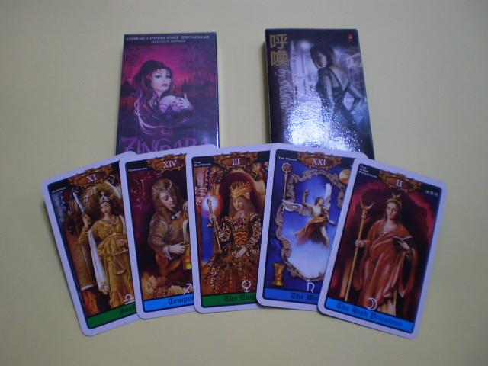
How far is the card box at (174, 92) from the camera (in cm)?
40.4
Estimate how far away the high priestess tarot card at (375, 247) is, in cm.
37.0
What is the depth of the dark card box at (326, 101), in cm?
40.9
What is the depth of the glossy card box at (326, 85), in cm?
40.9
